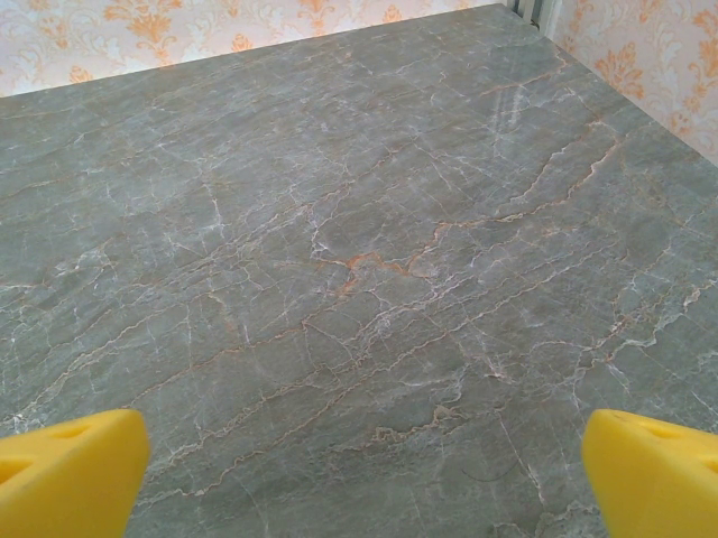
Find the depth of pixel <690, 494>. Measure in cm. ~6.5 cm
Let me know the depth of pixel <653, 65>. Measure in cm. ~32.1 cm
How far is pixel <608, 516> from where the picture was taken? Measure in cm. ~8.5 cm
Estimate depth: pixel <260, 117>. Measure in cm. ~30.3 cm
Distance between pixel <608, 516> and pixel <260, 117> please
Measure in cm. ~29.2 cm
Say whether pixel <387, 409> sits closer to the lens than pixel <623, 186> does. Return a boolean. true
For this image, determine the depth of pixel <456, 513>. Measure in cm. ~14.2 cm
